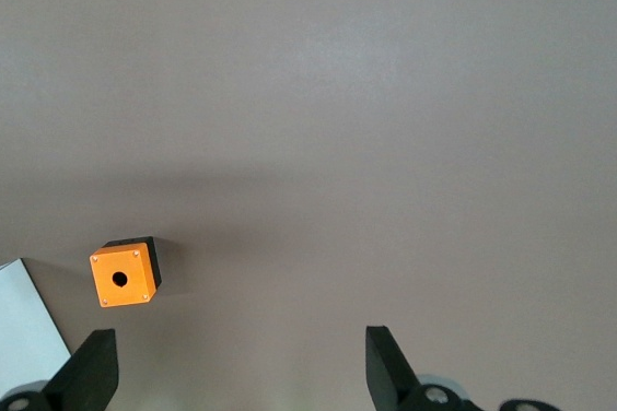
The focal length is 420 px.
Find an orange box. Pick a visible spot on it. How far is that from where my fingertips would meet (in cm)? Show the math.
Where the fingertips would meet: pixel (241, 333), depth ~ 16.4 cm
Orange box: pixel (125, 266), depth ~ 58.2 cm
Forward = object depth - fingertip depth = 58.2 - 16.4 = 41.8 cm
Right of the fingertips ~ -18.8 cm
Down from the fingertips ~ 5.9 cm
Total distance = sqrt(forward**2 + right**2 + down**2) = sqrt(41.8**2 + (-18.8)**2 + 5.9**2) = 46.2 cm
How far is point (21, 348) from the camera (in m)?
0.575
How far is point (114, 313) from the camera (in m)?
0.663
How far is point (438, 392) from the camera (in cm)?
10.4
